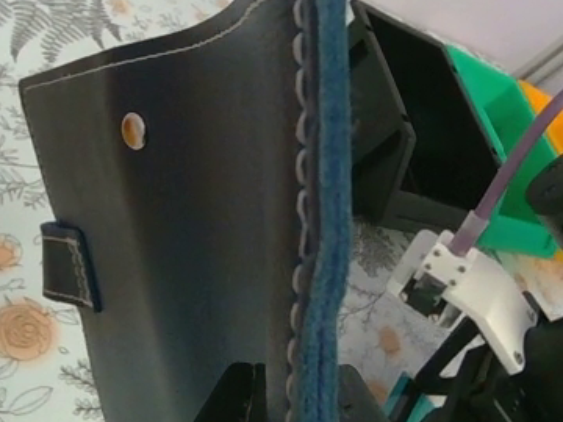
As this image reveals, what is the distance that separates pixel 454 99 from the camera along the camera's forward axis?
0.57m

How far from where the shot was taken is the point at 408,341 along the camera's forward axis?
0.48m

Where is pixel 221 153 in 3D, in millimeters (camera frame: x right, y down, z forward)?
(-8, -8, 91)

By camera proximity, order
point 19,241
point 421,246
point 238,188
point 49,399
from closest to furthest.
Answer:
point 238,188, point 49,399, point 19,241, point 421,246

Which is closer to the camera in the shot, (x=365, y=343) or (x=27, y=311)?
(x=27, y=311)

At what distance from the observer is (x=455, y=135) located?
56.8cm

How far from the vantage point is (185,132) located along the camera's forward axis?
10.3 centimetres

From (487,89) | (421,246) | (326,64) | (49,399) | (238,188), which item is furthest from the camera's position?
(487,89)

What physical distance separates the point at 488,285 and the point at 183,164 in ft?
0.90

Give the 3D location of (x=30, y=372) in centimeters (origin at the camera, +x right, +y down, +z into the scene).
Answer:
(-10.9, 7.0, 29.9)

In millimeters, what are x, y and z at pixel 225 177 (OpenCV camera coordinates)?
(-7, -5, 91)

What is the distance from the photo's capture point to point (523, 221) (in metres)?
0.58

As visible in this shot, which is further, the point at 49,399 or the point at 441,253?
the point at 441,253

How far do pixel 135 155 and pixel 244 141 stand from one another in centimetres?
5.0

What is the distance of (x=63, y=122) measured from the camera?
0.533 ft

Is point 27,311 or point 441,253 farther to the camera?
point 441,253

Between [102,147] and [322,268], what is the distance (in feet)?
0.30

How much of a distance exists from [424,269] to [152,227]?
0.23m

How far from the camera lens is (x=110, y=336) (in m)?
0.18

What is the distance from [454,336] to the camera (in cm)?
42.2

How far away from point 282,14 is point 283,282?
27mm

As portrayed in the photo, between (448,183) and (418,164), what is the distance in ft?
0.12

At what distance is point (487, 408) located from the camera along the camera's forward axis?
32.6 centimetres
